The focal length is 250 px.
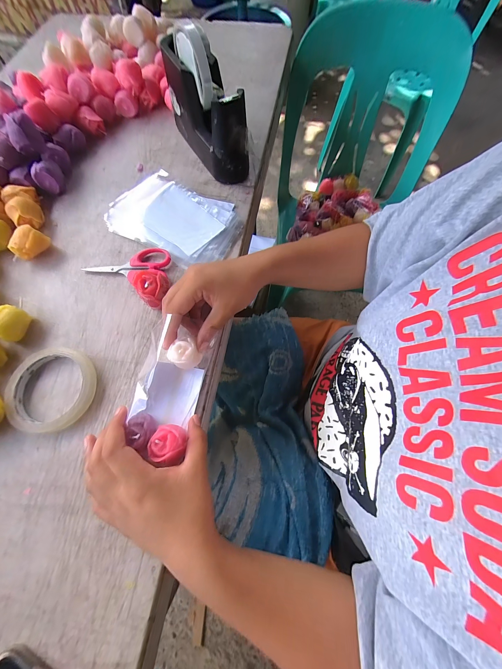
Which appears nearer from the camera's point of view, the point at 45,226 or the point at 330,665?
the point at 330,665

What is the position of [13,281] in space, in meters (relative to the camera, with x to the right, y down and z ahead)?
(-0.322, -0.072, 0.339)

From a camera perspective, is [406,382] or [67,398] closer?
[406,382]

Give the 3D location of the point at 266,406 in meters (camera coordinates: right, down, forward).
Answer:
(0.028, 0.128, 0.444)

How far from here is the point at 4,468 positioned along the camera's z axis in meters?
0.261

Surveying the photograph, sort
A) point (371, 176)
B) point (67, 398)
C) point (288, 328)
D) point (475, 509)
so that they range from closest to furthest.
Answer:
point (475, 509)
point (67, 398)
point (288, 328)
point (371, 176)

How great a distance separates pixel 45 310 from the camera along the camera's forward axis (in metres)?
0.322

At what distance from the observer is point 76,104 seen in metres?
0.404

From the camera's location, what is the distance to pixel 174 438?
239 mm

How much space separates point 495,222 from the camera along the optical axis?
17.4 cm

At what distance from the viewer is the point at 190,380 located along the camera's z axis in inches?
11.34

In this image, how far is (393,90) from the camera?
104.1cm

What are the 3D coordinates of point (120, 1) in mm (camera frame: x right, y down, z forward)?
(-562, -1436, 1076)

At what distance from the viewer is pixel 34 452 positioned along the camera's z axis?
0.265 metres

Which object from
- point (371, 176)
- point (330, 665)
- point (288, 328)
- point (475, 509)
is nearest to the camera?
point (475, 509)

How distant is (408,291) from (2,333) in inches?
17.33

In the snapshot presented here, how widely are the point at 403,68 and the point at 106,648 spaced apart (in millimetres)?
1641

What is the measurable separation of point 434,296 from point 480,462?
12.9 cm

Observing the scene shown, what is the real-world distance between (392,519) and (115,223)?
0.465m

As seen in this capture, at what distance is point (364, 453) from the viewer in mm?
246

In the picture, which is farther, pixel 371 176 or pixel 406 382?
pixel 371 176

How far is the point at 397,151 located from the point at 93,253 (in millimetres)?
1523

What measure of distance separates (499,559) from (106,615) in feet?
0.993
